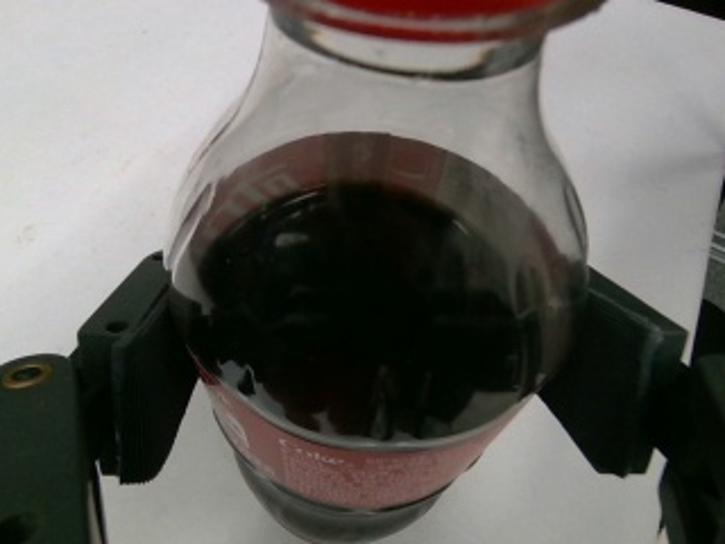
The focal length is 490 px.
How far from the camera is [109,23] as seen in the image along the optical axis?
0.305m

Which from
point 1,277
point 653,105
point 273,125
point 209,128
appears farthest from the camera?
point 653,105

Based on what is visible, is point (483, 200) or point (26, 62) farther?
point (26, 62)

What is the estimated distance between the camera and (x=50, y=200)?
0.227m

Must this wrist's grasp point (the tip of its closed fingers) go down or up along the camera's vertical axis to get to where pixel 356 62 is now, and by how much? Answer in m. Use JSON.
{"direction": "up", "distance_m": 0.025}

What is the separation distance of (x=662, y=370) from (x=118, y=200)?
0.230 meters

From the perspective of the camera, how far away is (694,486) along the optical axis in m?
0.072

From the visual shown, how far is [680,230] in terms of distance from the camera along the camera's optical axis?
254 mm

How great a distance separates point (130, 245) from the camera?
0.717 ft

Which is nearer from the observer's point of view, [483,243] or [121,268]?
[483,243]

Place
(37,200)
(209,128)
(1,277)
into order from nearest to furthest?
(1,277), (37,200), (209,128)

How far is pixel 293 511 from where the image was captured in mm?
118

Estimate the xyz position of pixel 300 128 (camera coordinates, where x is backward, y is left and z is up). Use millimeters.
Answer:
(-65, 8, 19)

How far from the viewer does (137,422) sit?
74 millimetres

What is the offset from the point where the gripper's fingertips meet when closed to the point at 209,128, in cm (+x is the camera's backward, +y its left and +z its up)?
(-15.1, 8.4, 8.1)

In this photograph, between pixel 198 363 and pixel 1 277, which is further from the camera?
pixel 1 277

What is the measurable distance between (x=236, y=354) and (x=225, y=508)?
12.1cm

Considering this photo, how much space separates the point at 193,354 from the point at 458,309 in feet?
0.142

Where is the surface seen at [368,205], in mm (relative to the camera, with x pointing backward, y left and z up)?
(-67, -1, 9)

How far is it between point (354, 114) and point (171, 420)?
0.203 feet

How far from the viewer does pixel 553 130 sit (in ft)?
0.936

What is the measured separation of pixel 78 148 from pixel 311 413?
241mm

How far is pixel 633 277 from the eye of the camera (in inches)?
9.28

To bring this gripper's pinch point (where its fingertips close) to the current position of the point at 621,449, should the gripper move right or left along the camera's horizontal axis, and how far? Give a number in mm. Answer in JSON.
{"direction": "right", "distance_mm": 42}

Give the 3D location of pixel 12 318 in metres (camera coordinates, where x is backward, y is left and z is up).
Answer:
(-0.193, 0.146, -0.019)

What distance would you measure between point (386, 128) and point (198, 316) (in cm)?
4.1

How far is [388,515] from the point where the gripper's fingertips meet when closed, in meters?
0.056
